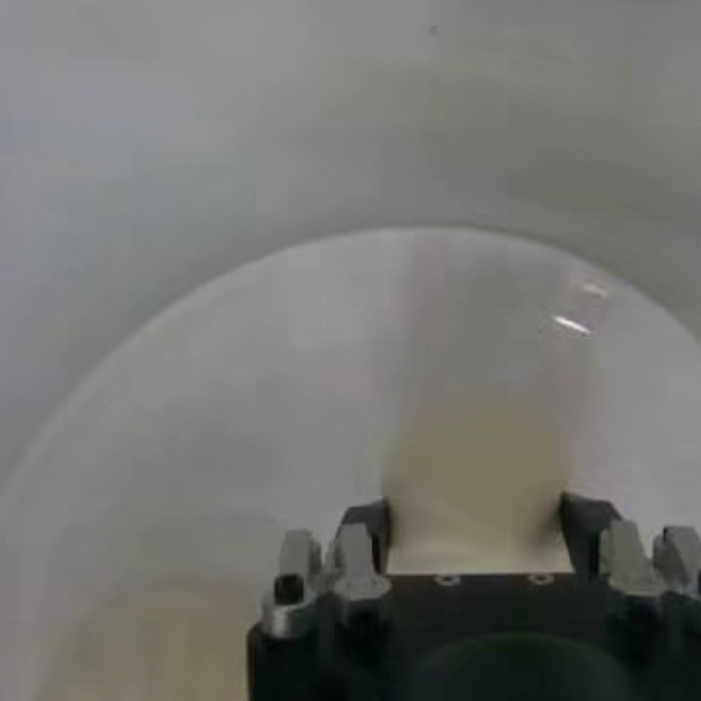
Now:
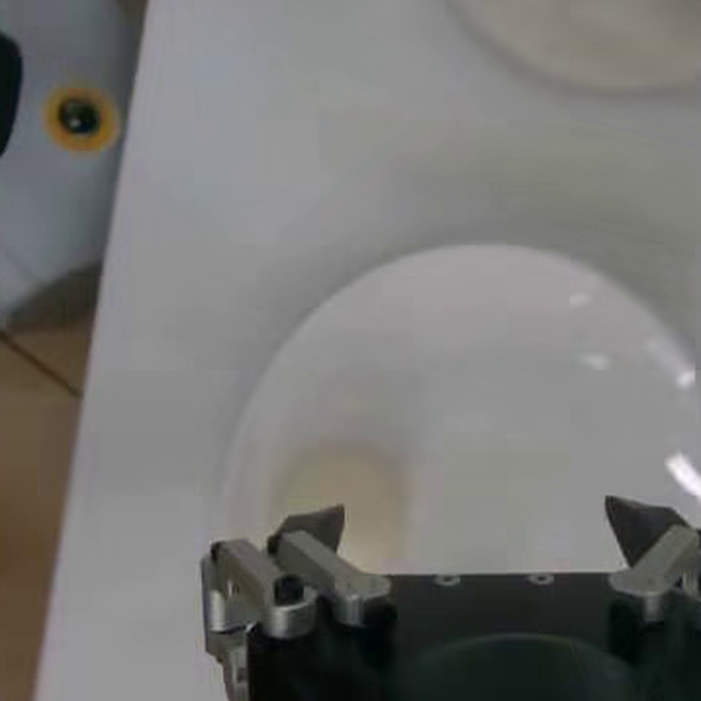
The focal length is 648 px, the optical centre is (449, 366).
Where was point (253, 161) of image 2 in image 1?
[0, 97]
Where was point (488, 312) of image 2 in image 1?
[424, 338]
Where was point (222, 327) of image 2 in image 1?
out of view
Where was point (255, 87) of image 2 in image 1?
out of view
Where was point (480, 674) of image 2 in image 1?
on the gripper
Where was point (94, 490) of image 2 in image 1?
out of view
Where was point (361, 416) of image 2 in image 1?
[214, 524]
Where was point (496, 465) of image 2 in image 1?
hidden
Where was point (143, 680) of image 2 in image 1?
out of view
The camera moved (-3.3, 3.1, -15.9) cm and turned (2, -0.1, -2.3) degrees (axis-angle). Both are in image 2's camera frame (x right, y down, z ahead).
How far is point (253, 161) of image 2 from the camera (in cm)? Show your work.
Match in image 1: (0, 97)
Lens distortion: too large to triangulate
Depth by eye ≈ 37.8 cm
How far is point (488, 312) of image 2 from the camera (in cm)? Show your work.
Match in image 1: (424, 338)
Lens distortion: small
Without the rotation = (424, 338) rotated by (-2, 0.1, 2.3) degrees = (426, 360)
Parallax in x = 426 - 488 = -62 px
Pixels from centre = 426 - 449 = -23 px
Depth = (focal length × move right - pixels from centre × move ahead) / parallax = (648 × (-3.3) - (-23) × (-15.9)) / (-62) = (-2138.4 - 365.7) / (-62) = -2504.1 / (-62) = 40.4 cm
